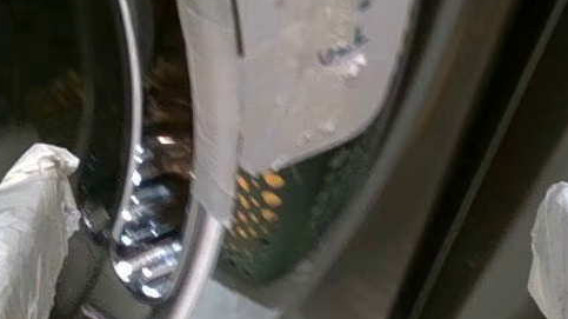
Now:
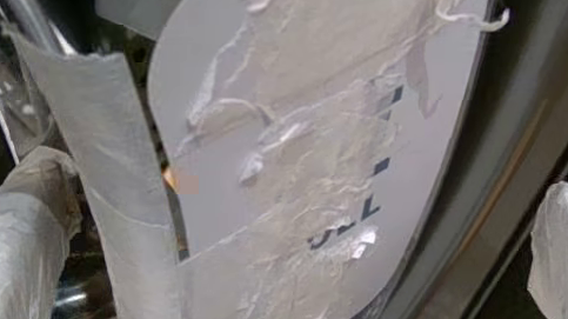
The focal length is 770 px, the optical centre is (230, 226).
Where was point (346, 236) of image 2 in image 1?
[345, 58]
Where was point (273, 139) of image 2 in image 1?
out of view
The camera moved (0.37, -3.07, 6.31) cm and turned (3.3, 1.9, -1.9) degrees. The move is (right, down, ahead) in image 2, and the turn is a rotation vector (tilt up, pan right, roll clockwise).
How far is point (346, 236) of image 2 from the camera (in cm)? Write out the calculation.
In image 1: (345, 58)
Lens distortion: small
Without the rotation = (345, 58) rotated by (-3.3, -1.9, 1.9) degrees = (323, 108)
Disparity in y = 108 − 236 = -128 px
Pixels from centre = 108 − 226 = -118 px
Depth = (focal length × move down − pixels from centre × move ahead) ÷ disparity = (770 × (-3.07) − (-118) × 6.31) ÷ (-128) = (-2363.9 − (-744.58)) ÷ (-128) = -1619.32 ÷ (-128) = 12.7 cm
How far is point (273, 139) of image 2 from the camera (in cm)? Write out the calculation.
In image 1: out of view, so can't triangulate
Estimated depth ≈ 9.5 cm
